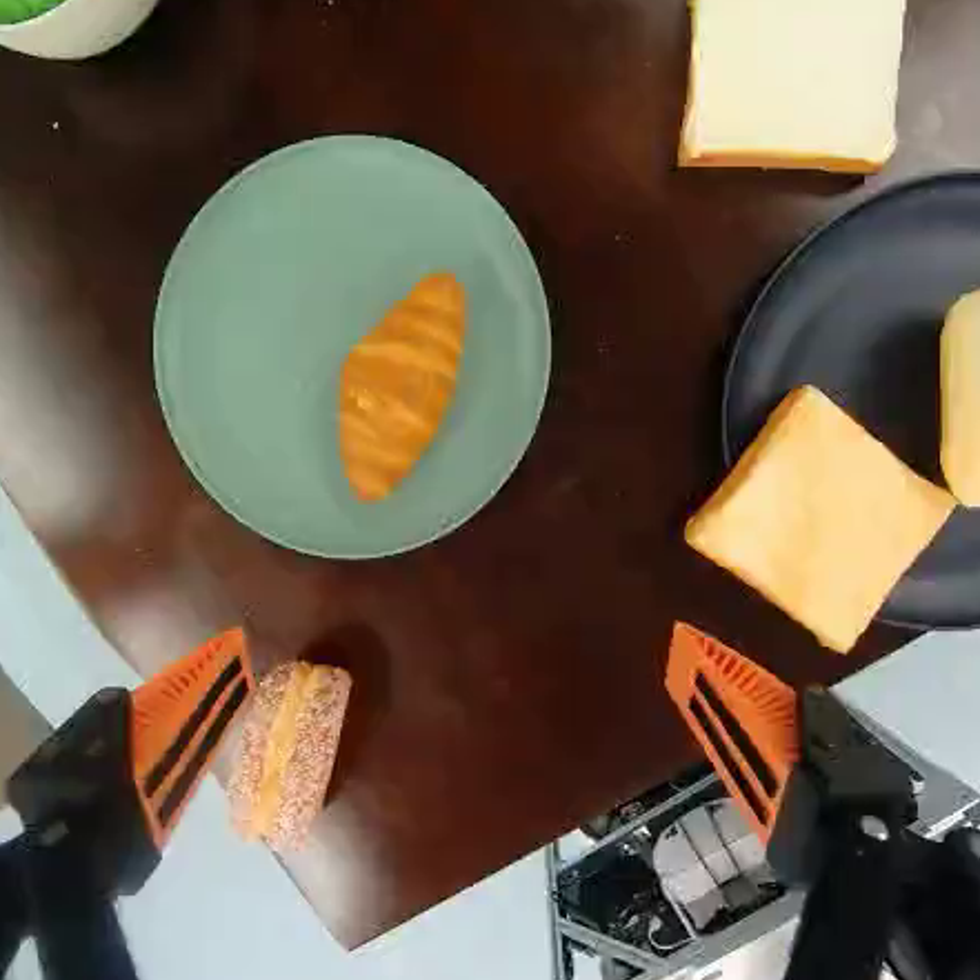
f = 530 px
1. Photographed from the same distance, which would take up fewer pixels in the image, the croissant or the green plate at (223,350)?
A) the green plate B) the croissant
B
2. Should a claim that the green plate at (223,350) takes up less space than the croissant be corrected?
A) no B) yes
B
